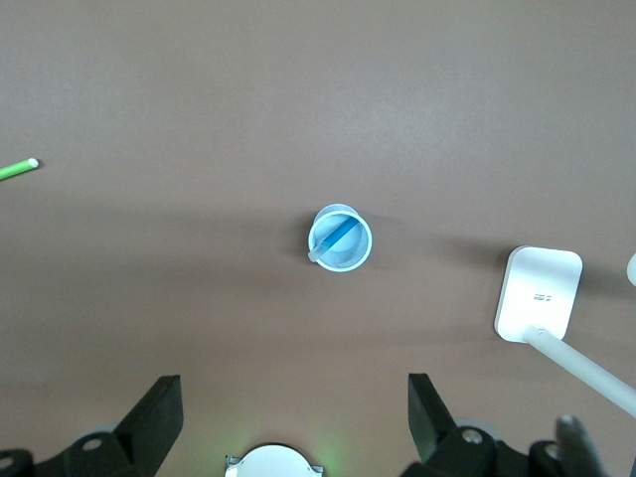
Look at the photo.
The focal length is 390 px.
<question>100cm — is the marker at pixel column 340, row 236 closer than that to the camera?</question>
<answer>Yes.</answer>
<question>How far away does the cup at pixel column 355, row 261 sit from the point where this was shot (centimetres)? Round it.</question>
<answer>57</answer>
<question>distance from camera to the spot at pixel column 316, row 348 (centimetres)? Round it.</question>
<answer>68</answer>
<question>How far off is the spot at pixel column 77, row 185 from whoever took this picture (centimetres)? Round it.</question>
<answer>63</answer>
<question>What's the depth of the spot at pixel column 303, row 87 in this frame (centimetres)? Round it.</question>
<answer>60</answer>
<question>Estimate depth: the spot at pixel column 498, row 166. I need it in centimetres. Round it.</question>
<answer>62</answer>
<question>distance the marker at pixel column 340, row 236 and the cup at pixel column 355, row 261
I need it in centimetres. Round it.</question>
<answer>7</answer>
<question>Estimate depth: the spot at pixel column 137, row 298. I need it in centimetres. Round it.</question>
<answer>67</answer>
